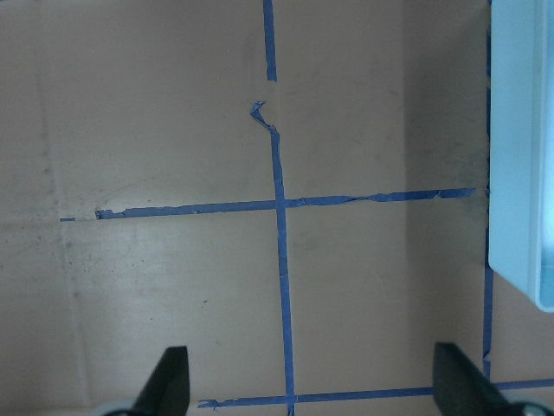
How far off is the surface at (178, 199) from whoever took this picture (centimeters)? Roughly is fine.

Somewhere near 45 centimeters.

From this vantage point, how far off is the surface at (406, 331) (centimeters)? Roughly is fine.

48 centimeters.

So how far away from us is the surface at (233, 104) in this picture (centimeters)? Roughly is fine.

The depth is 44 centimeters.

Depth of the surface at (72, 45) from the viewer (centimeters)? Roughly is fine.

43 centimeters or so.

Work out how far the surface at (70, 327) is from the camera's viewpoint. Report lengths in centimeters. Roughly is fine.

Approximately 47 centimeters.

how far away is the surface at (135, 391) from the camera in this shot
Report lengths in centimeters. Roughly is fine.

It's 49 centimeters away.

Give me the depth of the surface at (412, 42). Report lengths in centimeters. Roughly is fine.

Its depth is about 43 centimeters.

